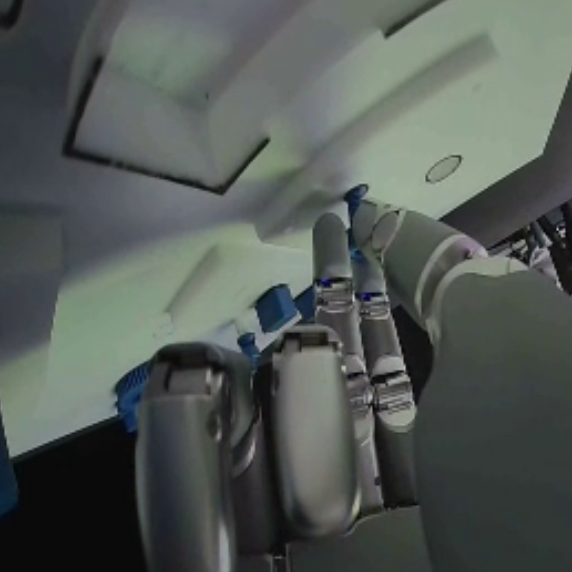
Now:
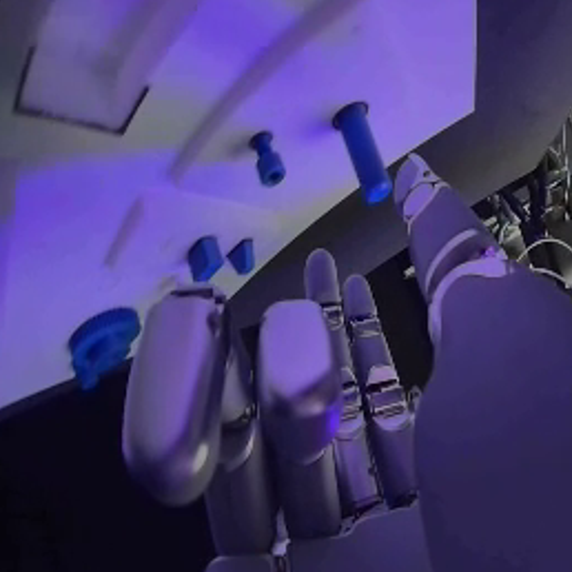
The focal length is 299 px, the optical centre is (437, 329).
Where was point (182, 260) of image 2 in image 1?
[250, 307]
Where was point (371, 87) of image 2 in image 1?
[469, 140]
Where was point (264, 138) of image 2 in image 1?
[360, 191]
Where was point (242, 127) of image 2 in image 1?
[341, 180]
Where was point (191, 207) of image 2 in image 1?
[269, 258]
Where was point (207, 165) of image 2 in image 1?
[295, 217]
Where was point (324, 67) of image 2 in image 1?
[435, 122]
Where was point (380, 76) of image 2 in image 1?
[477, 129]
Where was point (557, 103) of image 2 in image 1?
out of view
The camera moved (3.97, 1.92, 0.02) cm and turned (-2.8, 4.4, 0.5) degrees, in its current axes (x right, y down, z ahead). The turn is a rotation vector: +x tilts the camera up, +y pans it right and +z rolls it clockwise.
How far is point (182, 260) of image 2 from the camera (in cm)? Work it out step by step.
Match in image 1: (250, 307)
Lens distortion: too large to triangulate
Estimated depth ≈ 15.4 cm
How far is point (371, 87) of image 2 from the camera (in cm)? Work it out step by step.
Match in image 1: (469, 140)
Lens distortion: too large to triangulate
Estimated depth ≈ 13.9 cm
